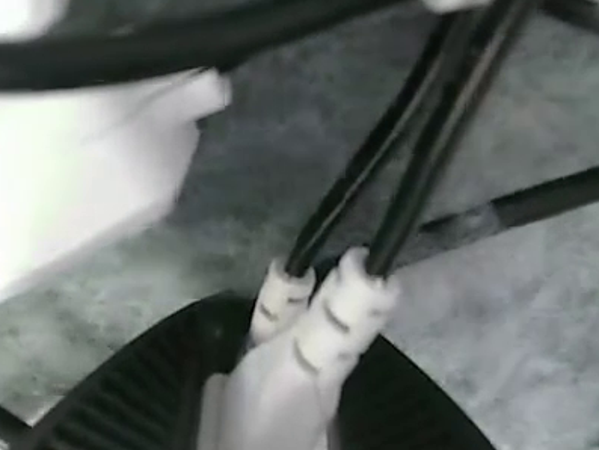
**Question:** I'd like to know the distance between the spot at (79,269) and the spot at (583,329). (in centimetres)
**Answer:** 9.2 cm.

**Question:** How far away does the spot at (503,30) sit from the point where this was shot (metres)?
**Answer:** 0.076 m.

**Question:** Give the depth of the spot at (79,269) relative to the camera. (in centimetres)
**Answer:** 11.3 cm.

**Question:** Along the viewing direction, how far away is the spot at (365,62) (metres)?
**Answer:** 0.094 m.

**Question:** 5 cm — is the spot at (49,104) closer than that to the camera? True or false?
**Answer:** False.

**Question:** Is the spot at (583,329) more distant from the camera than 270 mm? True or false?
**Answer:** False.

